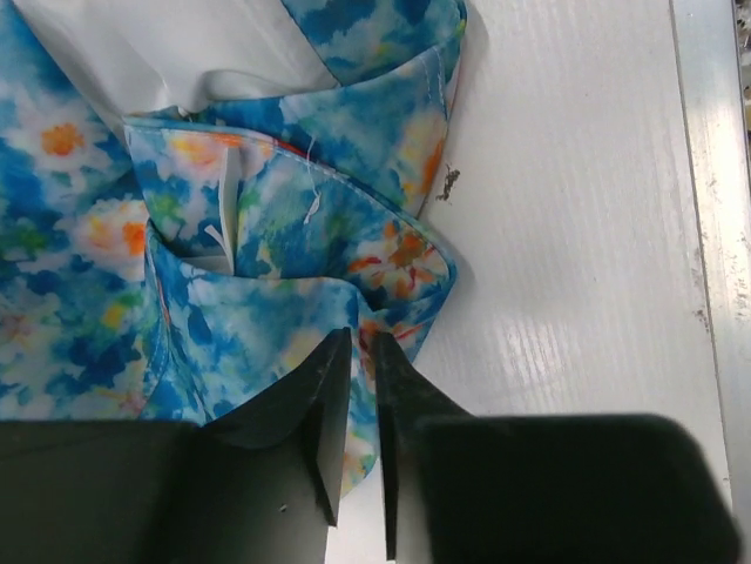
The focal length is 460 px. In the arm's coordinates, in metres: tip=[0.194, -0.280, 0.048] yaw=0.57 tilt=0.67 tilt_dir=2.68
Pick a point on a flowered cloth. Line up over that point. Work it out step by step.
Flowered cloth: pixel (300, 188)
Where the gripper would land: (365, 333)
Gap right in the picture ~ -0.018 m
Gap up in the picture ~ 0.047 m
Picture right, in the arm's axes = (cos(yaw), sin(yaw)) = (cos(0.57), sin(0.57)) = (0.842, 0.540)
Picture up, in the arm's axes = (-sin(yaw), cos(yaw)) = (-0.540, 0.842)
Move = gap right * picture right + gap up * picture up = -0.018 * (0.842, 0.540) + 0.047 * (-0.540, 0.842) = (-0.041, 0.030) m
New position = tip + move = (0.194, -0.280) + (-0.041, 0.030) = (0.153, -0.250) m
Distance to move = sqrt((-0.041)**2 + 0.030**2) = 0.051 m
Already lined up (within 0.02 m)? 0.051 >= 0.02, so no
